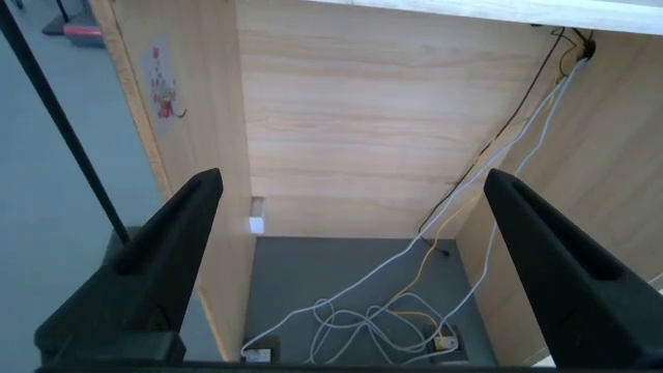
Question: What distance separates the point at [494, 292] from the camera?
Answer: 108.3 cm

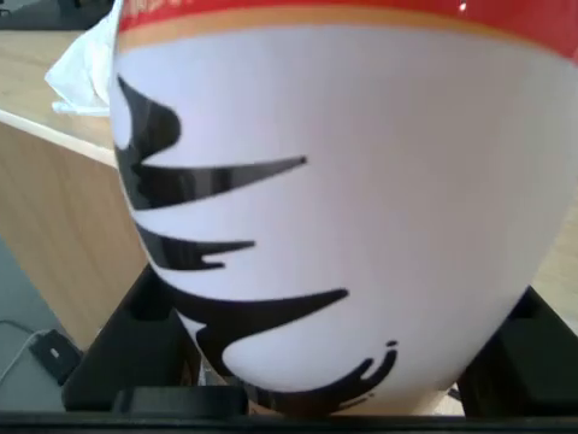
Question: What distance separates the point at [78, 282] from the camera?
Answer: 121.4 cm

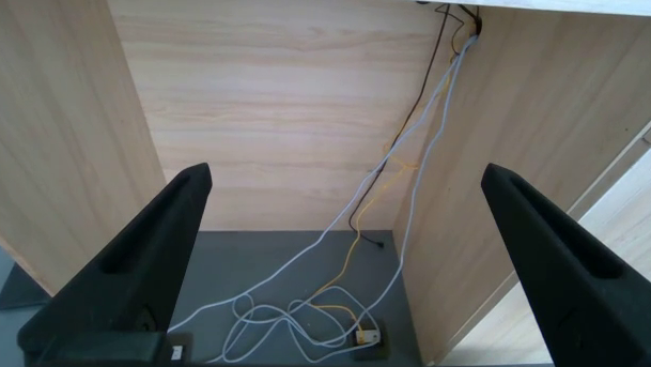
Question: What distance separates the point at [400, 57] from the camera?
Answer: 84.8 cm

